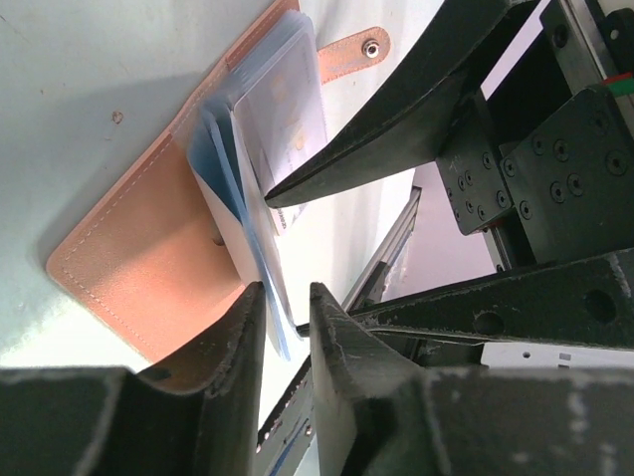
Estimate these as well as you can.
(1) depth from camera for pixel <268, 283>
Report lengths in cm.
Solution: approximately 16.0 centimeters
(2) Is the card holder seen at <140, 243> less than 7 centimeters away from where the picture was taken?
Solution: no
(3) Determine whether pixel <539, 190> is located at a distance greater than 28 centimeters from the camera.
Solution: no
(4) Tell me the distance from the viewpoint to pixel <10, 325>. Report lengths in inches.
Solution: approximately 4.3 inches
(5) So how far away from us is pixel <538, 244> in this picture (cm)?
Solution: approximately 14.1 centimeters
